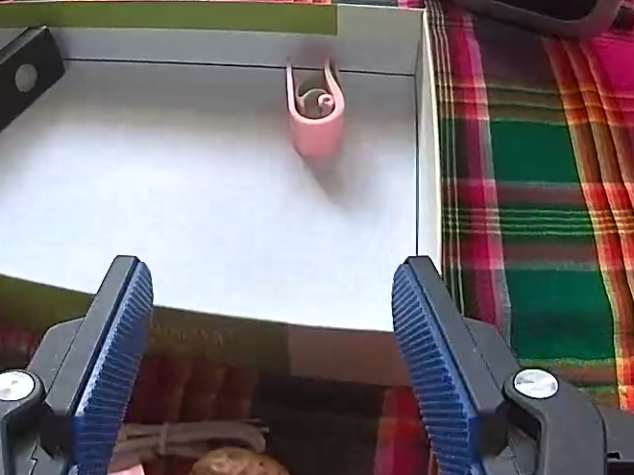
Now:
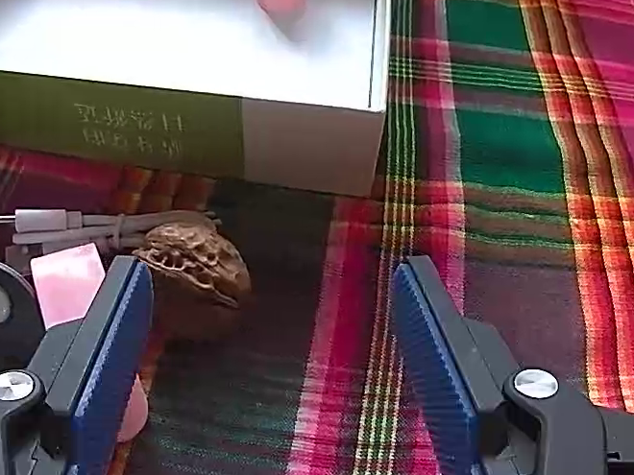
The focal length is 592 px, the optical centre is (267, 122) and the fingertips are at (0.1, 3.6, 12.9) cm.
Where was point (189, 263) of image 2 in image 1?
out of view
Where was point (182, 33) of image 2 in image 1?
[212, 187]
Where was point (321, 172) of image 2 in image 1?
[369, 372]
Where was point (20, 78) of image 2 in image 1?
[47, 287]
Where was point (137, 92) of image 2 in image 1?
[177, 314]
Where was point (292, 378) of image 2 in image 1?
out of view
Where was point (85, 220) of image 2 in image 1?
[130, 430]
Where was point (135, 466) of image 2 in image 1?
out of view
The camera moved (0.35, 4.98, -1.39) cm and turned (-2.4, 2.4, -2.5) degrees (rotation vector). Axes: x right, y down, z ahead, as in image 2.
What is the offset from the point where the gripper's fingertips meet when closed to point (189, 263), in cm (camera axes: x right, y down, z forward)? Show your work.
Same point in image 1: out of view, so can't triangulate
Depth ~ 13.5 cm
Right of the camera = (x - centre x) * depth / focal length = (189 - 267) * 13.5 / 592 = -1.8 cm
Down from the camera = (y - centre y) * depth / focal length = (263 - 122) * 13.5 / 592 = 3.2 cm
Offset = (right, down, depth) - fingertips = (-1.8, 3.2, 13.5) - (0.1, 3.6, 12.9) = (-1.9, -0.4, 0.6) cm
Would closing now pinch that exact spot? maybe
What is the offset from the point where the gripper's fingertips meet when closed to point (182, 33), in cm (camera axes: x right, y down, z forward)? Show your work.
Same point in image 1: (212, 187)
Lens distortion: small
Without the rotation = (212, 187) rotated by (2.4, -2.4, 2.5) degrees = (185, 159)
Parallax in y = 159 - 33 = 126 px
Pixels from centre = 159 - 122 = 37 px
Depth = (focal length * move down - pixels from centre * move ahead) / parallax = (592 * 4.98 - 37 * (-1.39)) / 126 = (2948.16 - (-51.43)) / 126 = 2999.59 / 126 = 23.8 cm
Right of the camera = (x - centre x) * depth / focal length = (182 - 267) * 23.8 / 592 = -3.4 cm
Down from the camera = (y - centre y) * depth / focal length = (33 - 122) * 23.8 / 592 = -3.6 cm
Offset = (right, down, depth) - fingertips = (-3.4, -3.6, 23.8) - (0.1, 3.6, 12.9) = (-3.5, -7.2, 10.9) cm
Would closing now pinch that exact spot? no
